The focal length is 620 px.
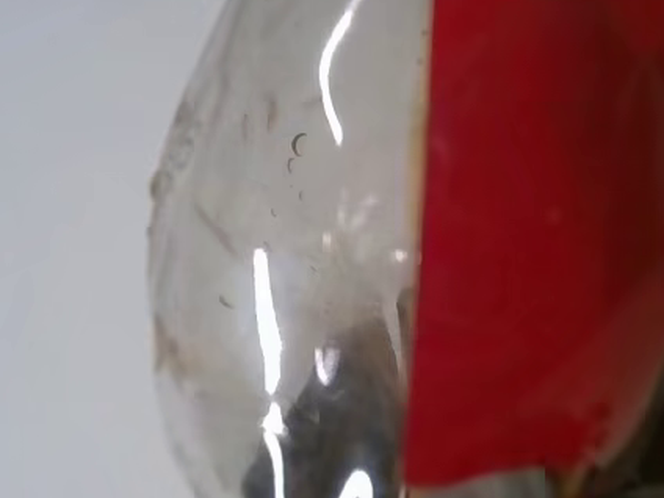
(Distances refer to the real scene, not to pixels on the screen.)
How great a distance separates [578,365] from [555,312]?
0.013 meters

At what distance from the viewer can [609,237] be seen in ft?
0.481

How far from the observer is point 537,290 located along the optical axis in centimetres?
13.9

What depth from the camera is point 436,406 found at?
12.6 cm

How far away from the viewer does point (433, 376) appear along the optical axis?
13.0 centimetres

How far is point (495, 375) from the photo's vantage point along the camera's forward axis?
0.128 meters

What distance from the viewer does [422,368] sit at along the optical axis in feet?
0.431

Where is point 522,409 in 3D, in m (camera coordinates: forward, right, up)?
(0.126, 0.040, -0.034)

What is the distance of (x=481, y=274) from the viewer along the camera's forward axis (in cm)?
14.1

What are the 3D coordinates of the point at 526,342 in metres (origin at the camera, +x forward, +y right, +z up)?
(0.133, 0.043, -0.021)

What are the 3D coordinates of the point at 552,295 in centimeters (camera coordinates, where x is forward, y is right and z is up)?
(13.8, 5.1, -1.1)

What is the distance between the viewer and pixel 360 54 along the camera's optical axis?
0.611ft

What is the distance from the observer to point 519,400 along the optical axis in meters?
0.127

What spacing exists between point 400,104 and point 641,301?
0.268ft
